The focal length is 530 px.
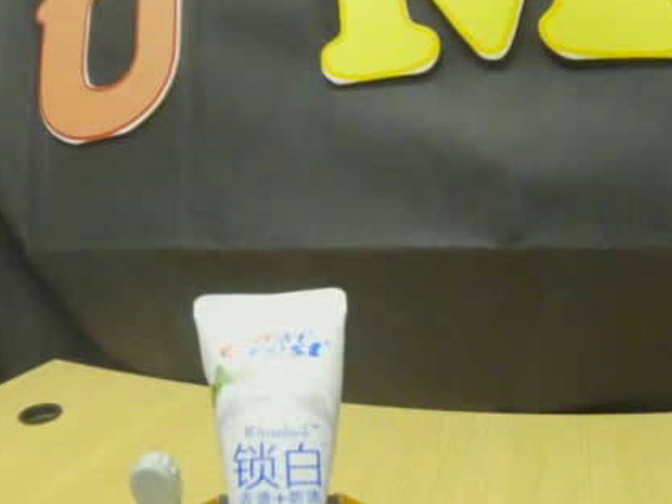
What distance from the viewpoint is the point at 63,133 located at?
56.0cm

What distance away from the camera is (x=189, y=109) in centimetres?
49.4

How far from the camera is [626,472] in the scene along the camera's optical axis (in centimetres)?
31.0

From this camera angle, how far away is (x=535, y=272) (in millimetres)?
393

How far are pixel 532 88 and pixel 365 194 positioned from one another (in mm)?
175

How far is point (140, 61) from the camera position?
20.07 inches

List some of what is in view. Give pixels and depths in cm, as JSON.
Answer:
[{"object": "white toothpaste tube", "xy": [271, 440], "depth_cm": 12.3}]

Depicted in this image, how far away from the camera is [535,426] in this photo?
0.398 m

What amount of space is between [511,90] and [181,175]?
0.326 m

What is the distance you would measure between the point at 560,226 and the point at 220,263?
0.315 m

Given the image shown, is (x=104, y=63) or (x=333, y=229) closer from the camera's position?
(x=333, y=229)

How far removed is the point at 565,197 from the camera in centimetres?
37.3

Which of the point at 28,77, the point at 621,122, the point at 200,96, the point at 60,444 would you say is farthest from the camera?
the point at 28,77

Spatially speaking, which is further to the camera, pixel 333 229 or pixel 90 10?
pixel 90 10

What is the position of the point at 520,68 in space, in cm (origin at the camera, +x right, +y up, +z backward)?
(15.5, 17.3, -38.4)

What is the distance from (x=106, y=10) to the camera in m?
0.527

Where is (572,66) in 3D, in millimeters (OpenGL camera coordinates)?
(195, 172, -366)

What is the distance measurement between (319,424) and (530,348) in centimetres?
33.4
